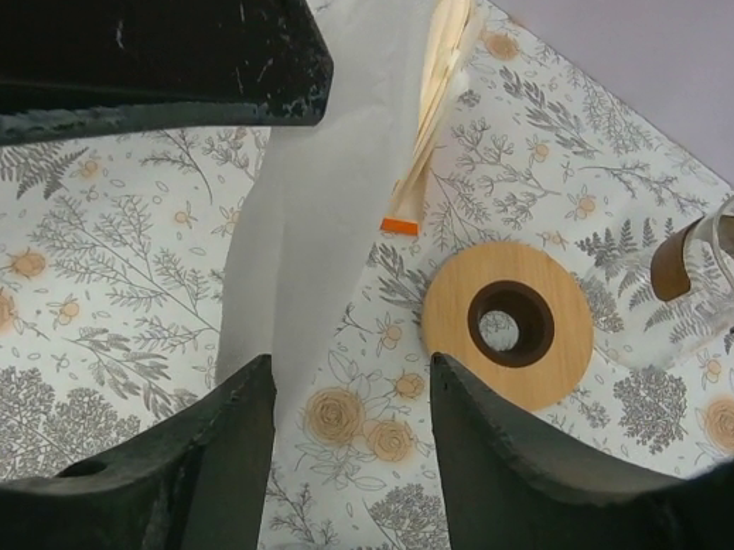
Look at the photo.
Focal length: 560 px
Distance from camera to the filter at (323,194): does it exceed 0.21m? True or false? false
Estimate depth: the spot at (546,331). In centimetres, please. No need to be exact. 38
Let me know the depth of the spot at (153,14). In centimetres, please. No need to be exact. 7
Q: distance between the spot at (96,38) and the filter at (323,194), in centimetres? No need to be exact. 6
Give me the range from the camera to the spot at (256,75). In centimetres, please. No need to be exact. 9
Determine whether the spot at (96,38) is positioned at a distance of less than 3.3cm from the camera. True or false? false
